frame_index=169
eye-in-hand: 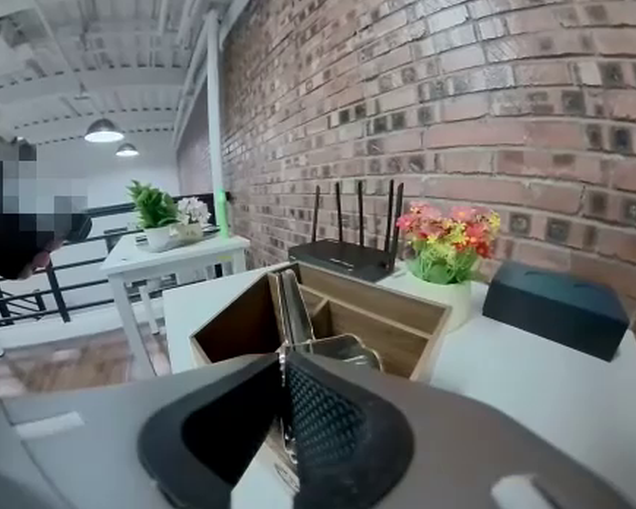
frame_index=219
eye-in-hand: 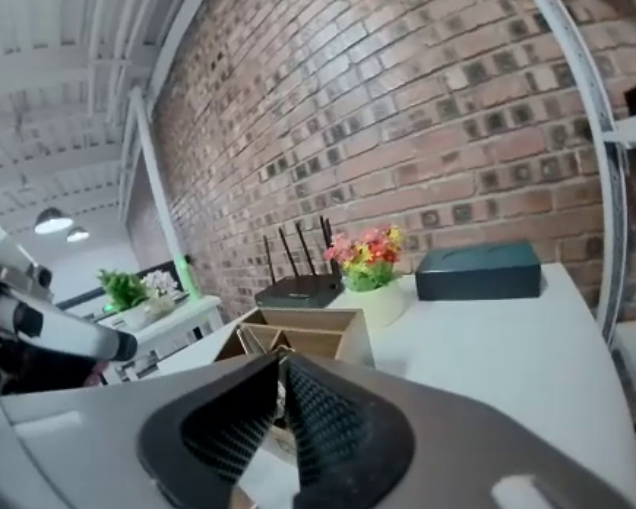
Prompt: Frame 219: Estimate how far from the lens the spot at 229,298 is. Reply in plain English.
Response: I'd say 142.2 cm.

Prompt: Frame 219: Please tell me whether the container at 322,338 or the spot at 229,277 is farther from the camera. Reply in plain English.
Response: I'd go with the spot at 229,277.

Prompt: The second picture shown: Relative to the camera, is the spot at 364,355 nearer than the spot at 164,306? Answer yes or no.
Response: yes

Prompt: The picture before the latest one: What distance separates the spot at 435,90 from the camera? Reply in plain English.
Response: Roughly 43.4 cm from the viewpoint.

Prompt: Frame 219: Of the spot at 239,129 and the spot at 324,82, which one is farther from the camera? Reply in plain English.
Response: That's the spot at 239,129.

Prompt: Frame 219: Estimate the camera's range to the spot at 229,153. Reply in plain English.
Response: Its depth is about 93.0 cm.

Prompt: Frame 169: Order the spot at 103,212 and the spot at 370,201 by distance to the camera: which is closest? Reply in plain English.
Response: I'd say the spot at 370,201.

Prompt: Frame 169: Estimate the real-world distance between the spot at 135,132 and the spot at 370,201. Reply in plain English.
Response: Around 474.3 cm, point to point.

